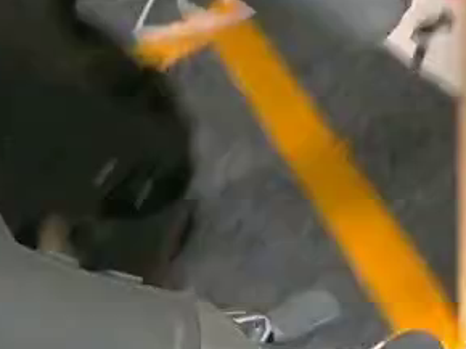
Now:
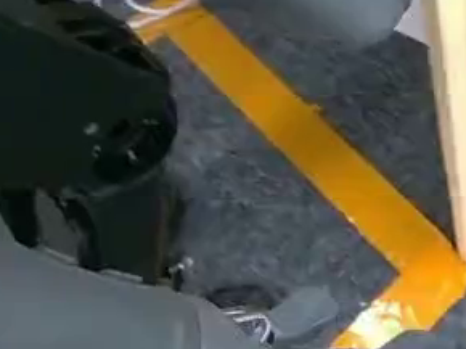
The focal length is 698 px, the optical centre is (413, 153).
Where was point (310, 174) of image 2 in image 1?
[326, 212]
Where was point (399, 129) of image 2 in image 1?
[423, 182]
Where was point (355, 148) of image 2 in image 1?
[376, 194]
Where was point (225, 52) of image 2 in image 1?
[266, 71]
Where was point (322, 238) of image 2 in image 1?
[326, 280]
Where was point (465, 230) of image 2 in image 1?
out of view
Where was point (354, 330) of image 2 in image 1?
out of view
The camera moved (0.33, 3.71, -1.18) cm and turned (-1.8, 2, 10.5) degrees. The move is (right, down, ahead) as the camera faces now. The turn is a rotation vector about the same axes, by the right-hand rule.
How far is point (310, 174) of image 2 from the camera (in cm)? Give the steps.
In image 1: (326, 212)
Lens distortion: small
Corrected for the turn = (326, 212) rotated by (1.8, -2, -10.5) degrees = (312, 207)
Shift in y = 207 - 174 = 33 px
Pixels from centre = 207 - 153 = 54 px
Depth = (focal length · move down - pixels from centre · move ahead) / shift = (698 · 3.71 - 54 · (-1.18)) / 33 = (2589.58 - (-63.72)) / 33 = 2653.3 / 33 = 80.4 cm
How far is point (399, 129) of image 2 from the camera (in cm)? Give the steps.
In image 1: (423, 182)
Lens distortion: small
Corrected for the turn = (423, 182) rotated by (1.8, -2, -10.5) degrees = (402, 160)
Shift in y = 160 - 129 = 31 px
Pixels from centre = 160 - 153 = 7 px
Depth = (focal length · move down - pixels from centre · move ahead) / shift = (698 · 3.71 - 7 · (-1.18)) / 31 = (2589.58 - (-8.26)) / 31 = 2597.84 / 31 = 83.8 cm
